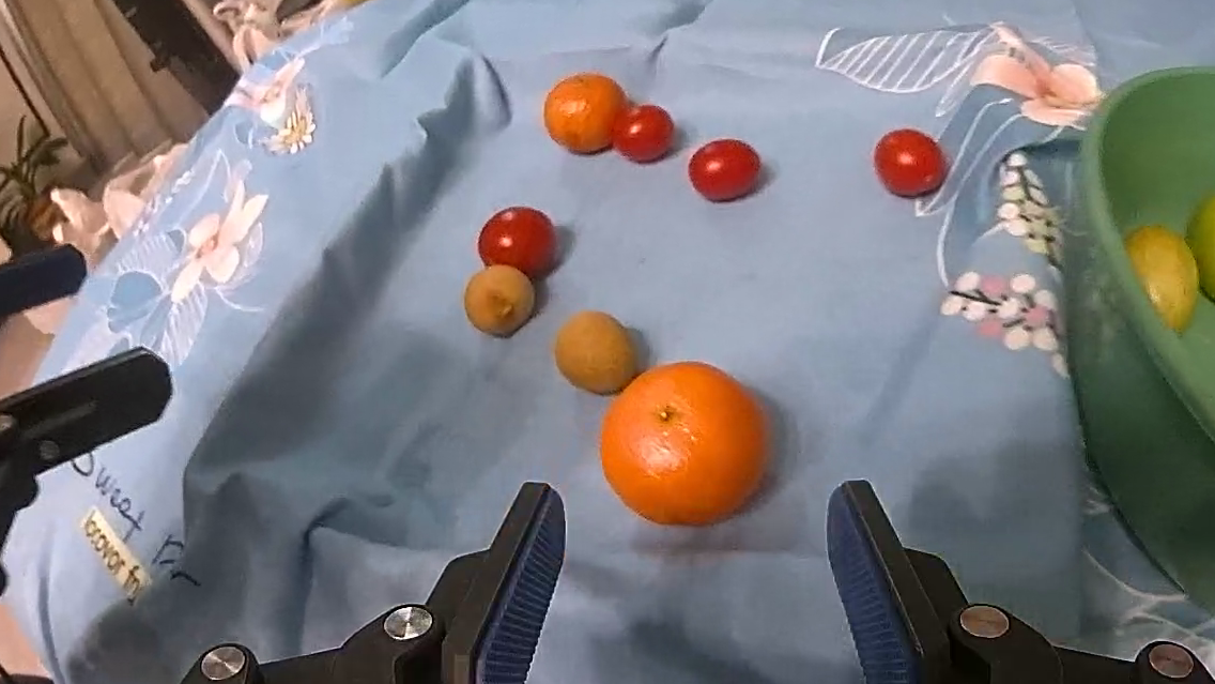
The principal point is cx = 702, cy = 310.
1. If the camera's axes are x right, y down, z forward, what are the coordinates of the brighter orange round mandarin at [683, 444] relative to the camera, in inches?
(-0.2, 1.1, 6.4)
